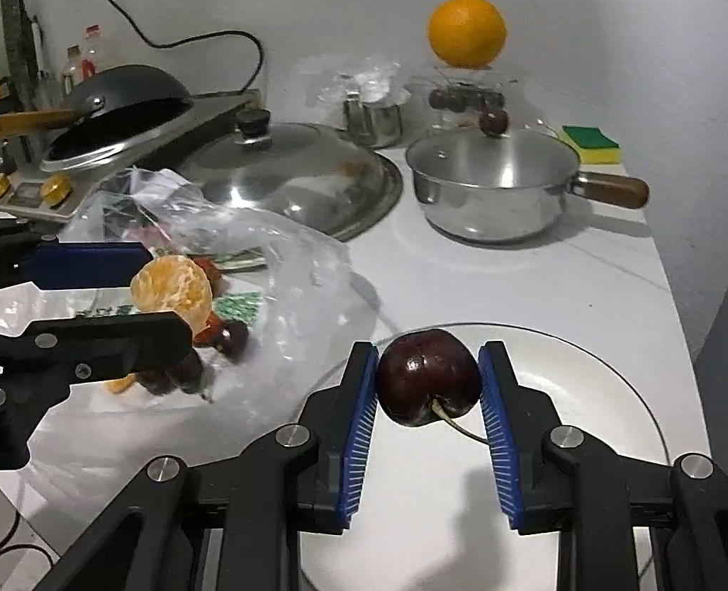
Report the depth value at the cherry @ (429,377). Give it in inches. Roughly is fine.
About 4 inches.
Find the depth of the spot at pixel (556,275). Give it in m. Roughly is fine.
I'd say 0.33 meters.
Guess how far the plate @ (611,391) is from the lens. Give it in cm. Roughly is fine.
Looks like 20 centimeters.
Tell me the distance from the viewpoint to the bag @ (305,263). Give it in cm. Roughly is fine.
It's 30 centimeters away.
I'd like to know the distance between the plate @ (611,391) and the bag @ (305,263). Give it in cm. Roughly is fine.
roughly 21 centimeters
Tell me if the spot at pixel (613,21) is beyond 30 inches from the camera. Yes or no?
No.
